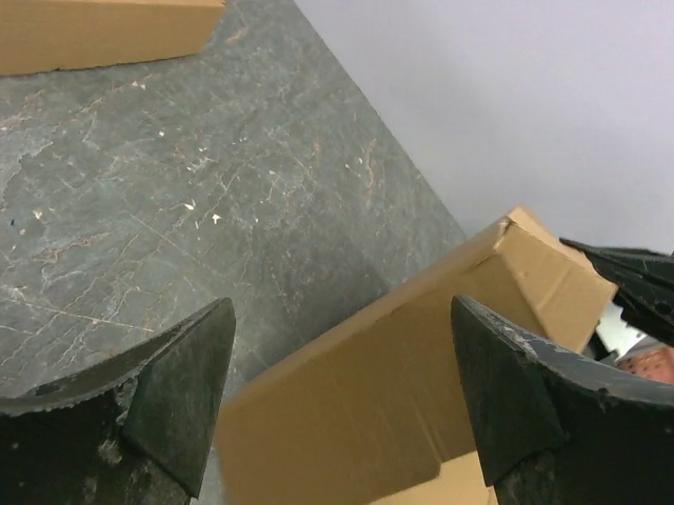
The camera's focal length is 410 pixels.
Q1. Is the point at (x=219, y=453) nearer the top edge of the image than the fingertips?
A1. no

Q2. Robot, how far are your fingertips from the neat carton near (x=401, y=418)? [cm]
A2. 6.9 cm

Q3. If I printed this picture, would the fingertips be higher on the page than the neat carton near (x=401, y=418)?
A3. yes

